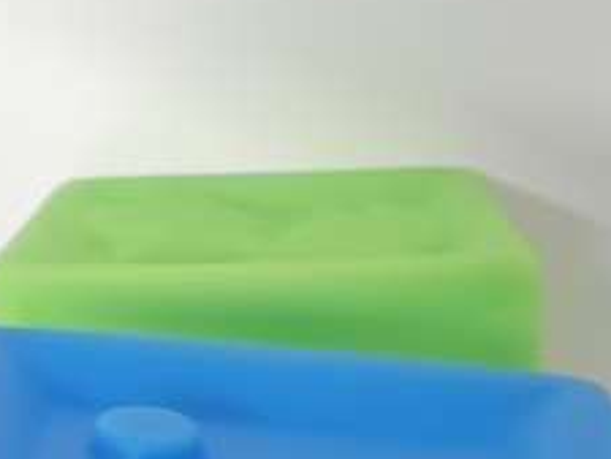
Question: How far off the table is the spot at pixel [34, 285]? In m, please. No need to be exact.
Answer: roughly 0.05 m

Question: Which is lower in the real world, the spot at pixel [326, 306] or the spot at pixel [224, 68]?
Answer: the spot at pixel [224, 68]

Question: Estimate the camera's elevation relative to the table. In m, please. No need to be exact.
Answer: roughly 0.18 m

